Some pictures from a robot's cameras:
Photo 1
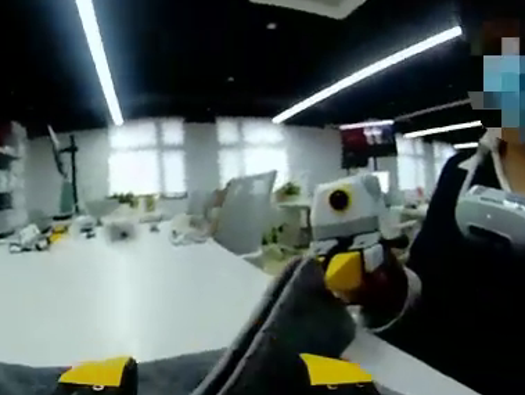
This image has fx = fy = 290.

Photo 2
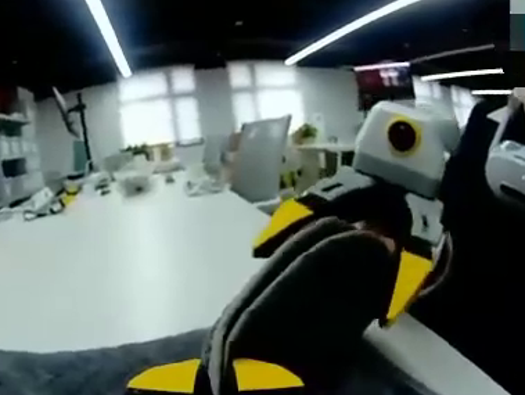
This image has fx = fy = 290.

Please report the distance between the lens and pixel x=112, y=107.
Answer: roughly 5.42m
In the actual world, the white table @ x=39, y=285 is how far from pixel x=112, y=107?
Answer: roughly 6.15m
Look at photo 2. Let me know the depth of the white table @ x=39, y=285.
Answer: roughly 0.33m
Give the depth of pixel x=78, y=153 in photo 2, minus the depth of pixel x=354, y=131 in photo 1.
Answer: -1.09m
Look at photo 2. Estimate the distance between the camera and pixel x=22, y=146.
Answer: roughly 3.22m
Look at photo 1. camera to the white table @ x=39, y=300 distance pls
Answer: roughly 0.37m
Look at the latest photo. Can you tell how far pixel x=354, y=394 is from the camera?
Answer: roughly 0.15m
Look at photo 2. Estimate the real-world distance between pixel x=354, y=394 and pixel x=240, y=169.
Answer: roughly 1.37m
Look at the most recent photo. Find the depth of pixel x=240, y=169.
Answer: roughly 1.49m
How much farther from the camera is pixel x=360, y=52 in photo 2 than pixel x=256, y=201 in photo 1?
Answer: 4.36m
